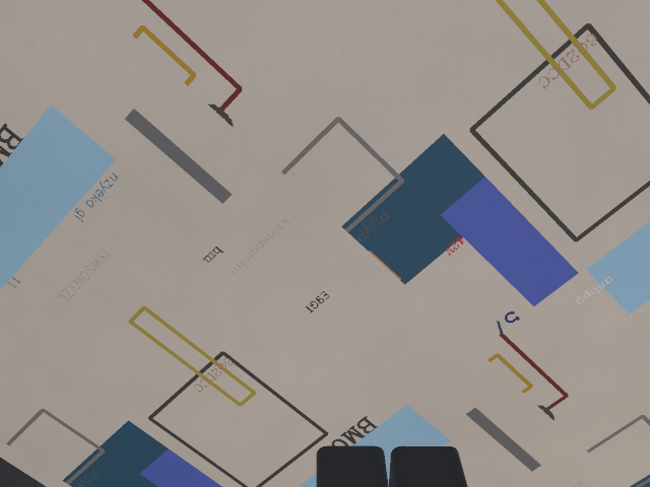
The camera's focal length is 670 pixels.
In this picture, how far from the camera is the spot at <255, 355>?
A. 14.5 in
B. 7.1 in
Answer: B
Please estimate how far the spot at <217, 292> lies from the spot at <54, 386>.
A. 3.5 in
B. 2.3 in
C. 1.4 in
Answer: B
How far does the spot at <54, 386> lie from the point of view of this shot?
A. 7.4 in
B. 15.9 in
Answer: A
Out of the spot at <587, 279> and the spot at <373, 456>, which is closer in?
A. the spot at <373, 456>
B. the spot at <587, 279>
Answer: A
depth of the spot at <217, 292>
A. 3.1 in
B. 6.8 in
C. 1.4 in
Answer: B
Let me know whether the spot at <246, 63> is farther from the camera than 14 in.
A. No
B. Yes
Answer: A
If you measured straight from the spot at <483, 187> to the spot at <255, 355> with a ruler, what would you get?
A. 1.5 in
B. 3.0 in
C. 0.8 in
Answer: B
